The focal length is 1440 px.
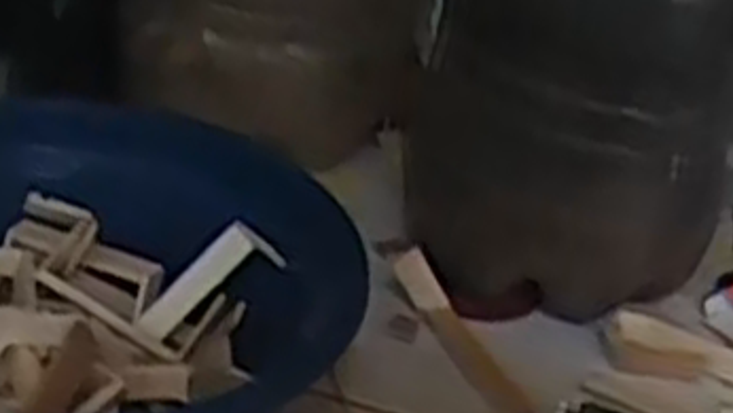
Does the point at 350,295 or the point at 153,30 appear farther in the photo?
the point at 153,30

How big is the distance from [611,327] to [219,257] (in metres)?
0.291

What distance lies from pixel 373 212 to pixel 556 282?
0.176 m

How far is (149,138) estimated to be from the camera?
847mm

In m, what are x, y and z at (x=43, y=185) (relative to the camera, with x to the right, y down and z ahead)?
(-0.197, -0.013, 0.867)

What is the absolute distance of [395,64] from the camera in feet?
3.554

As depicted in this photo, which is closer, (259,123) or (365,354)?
(365,354)

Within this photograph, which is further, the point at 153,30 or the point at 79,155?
the point at 153,30

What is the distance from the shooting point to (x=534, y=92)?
0.890 m

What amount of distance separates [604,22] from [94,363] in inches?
13.94

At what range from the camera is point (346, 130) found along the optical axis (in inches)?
42.94

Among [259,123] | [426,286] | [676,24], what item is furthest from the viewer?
[259,123]

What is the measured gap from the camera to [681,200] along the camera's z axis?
92.7 cm

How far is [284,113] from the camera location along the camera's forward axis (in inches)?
42.74

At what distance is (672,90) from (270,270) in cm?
30.6

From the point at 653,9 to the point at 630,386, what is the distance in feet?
0.841

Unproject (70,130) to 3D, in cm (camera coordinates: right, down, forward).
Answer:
(-17.7, -4.6, 85.3)

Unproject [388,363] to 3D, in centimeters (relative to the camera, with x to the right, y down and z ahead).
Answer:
(1.4, 10.0, 92.5)

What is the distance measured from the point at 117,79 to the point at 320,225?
1.069ft

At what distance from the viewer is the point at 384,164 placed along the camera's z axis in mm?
1127

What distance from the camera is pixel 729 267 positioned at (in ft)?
3.663

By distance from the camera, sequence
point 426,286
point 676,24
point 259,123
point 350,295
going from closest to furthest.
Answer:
point 350,295, point 676,24, point 426,286, point 259,123

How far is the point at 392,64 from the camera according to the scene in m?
1.084
